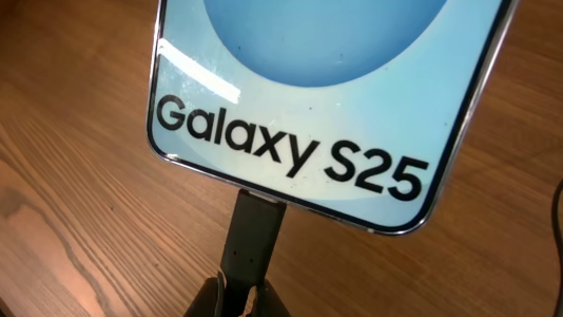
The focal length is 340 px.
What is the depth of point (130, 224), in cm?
44.7
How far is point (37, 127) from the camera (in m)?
0.541
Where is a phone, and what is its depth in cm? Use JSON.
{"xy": [321, 72], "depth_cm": 6.4}
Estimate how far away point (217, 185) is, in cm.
43.4
